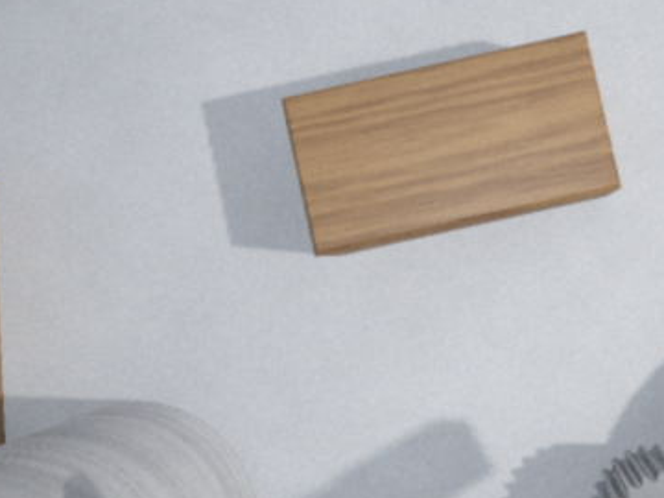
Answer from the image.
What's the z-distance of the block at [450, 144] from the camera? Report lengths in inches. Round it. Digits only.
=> 6
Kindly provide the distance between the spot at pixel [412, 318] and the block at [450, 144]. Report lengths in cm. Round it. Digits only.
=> 5
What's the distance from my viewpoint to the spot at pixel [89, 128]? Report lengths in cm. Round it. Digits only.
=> 20
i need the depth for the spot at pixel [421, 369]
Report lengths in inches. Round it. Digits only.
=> 7
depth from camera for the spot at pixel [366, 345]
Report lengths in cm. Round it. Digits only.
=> 18
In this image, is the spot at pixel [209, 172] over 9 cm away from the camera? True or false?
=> true
